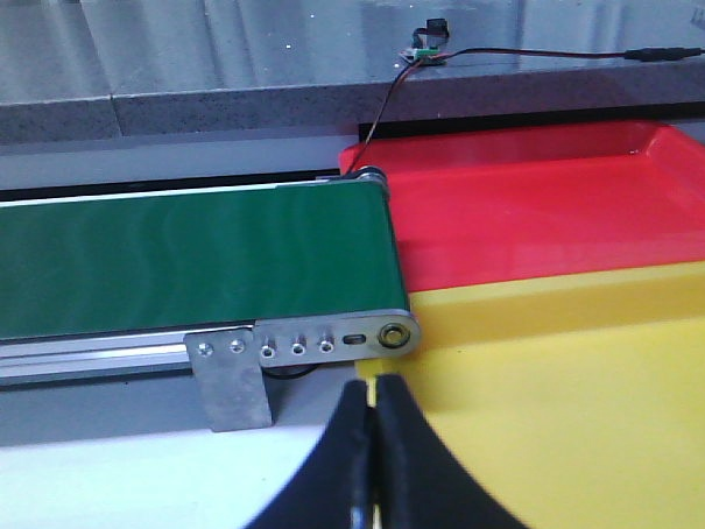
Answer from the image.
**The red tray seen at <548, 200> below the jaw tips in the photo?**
no

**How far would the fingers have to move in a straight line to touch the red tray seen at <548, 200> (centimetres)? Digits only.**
43.7

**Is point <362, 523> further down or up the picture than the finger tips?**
down

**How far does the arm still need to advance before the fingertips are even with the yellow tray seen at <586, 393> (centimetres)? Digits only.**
17.8

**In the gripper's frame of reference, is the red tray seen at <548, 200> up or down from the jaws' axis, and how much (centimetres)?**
5.5 down

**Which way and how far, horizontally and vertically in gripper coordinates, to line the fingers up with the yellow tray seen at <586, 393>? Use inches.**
4.6 right and 4.2 down

